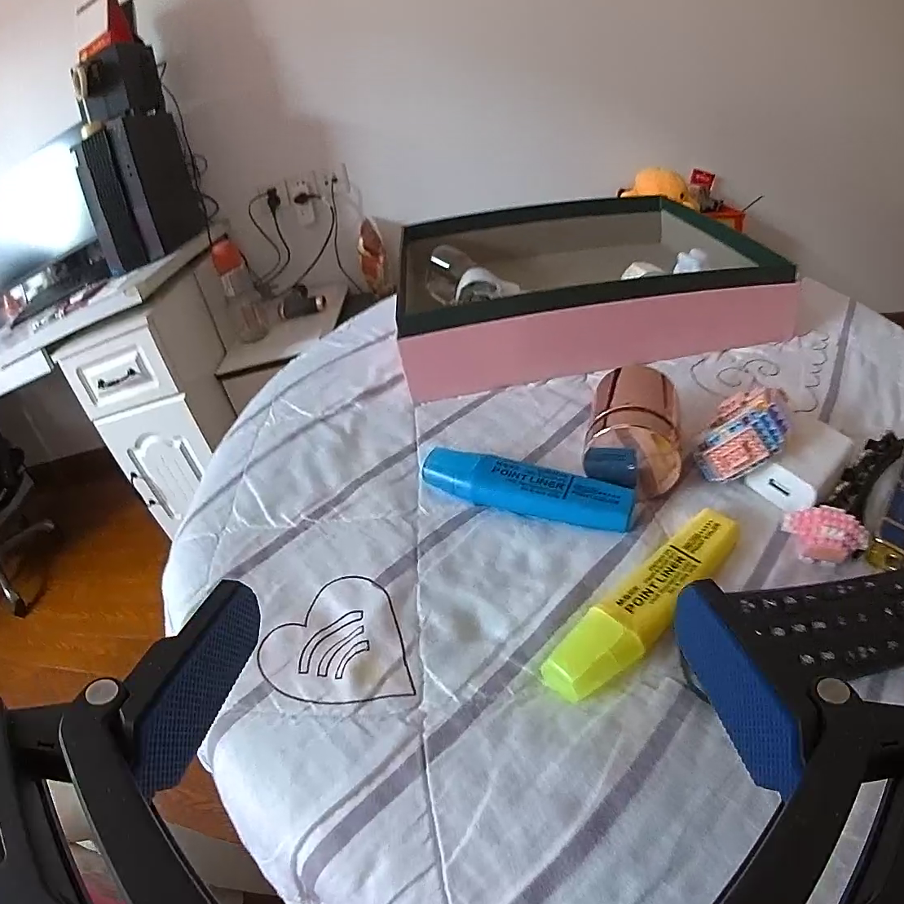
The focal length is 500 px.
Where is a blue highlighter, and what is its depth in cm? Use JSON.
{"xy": [495, 481], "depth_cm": 22.9}
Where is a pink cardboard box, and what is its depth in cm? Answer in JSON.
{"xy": [571, 315], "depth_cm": 29.0}
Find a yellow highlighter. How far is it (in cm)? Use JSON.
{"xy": [617, 632], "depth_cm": 15.6}
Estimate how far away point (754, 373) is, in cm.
28.3
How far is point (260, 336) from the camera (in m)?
1.178
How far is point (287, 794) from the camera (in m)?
0.137
